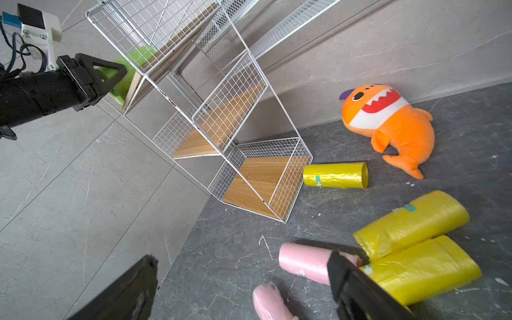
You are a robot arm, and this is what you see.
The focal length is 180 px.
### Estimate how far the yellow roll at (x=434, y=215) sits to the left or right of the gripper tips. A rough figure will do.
10 in to the right

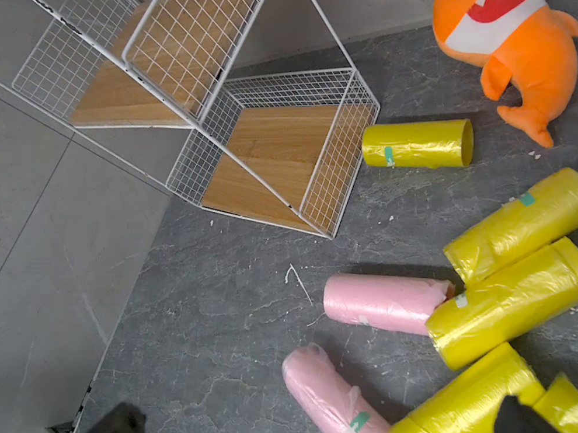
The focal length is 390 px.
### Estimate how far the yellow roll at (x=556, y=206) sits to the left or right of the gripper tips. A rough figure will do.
8 in to the right

